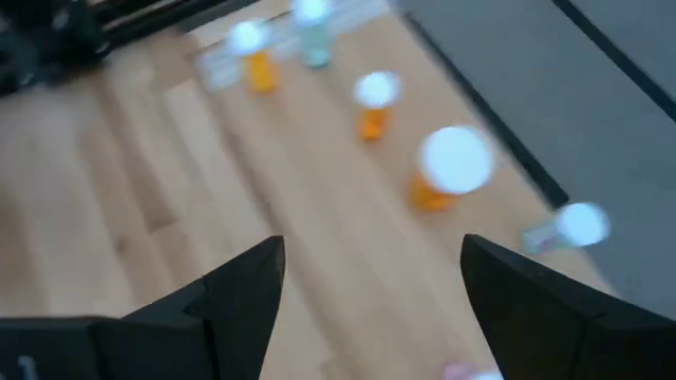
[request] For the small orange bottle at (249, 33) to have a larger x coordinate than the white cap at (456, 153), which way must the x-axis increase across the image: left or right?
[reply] left
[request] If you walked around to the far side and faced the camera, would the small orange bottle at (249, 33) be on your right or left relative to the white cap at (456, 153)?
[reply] right
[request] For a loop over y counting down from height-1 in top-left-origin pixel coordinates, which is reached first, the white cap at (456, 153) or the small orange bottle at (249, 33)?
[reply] the white cap
